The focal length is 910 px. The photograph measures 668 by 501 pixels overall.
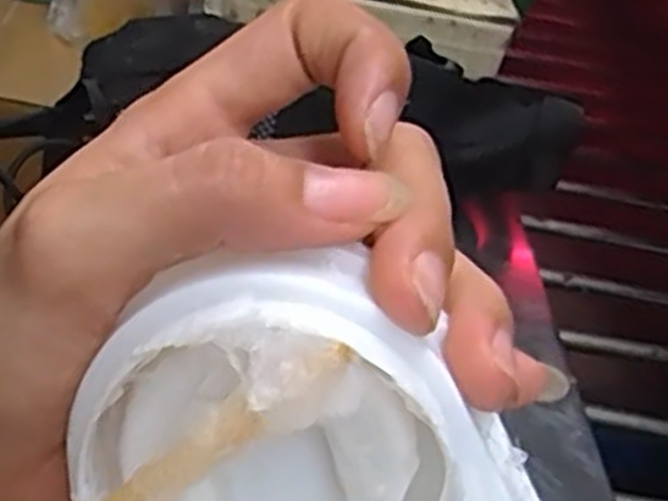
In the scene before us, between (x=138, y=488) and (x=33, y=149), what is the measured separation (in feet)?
1.320

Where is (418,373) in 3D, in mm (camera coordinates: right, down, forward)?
(14, 21, 155)

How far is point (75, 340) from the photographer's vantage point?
0.513ft

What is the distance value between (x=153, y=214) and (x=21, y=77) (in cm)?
77.9

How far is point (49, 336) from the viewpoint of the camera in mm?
154

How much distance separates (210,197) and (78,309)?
31 millimetres

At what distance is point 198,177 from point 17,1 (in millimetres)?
852

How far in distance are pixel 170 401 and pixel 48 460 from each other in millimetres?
40

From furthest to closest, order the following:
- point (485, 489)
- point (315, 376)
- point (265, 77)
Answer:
point (265, 77)
point (485, 489)
point (315, 376)

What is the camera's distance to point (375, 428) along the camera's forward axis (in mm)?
164

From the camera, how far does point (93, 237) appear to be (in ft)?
0.489

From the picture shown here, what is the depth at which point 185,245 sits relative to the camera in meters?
0.154

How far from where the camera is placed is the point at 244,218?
5.96 inches

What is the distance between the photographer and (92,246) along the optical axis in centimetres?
14.9

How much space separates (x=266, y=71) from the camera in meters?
0.183

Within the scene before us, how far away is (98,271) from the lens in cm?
14.9

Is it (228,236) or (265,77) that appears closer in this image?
(228,236)

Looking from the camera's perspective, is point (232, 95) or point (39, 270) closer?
point (39, 270)

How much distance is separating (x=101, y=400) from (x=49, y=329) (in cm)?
1.6

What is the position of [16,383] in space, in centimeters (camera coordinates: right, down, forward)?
(-5.7, 2.4, 15.7)

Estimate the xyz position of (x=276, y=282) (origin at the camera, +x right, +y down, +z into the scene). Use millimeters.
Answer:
(-10, 5, 155)

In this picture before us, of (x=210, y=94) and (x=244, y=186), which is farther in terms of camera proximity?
(x=210, y=94)

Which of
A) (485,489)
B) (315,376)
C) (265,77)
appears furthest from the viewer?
(265,77)
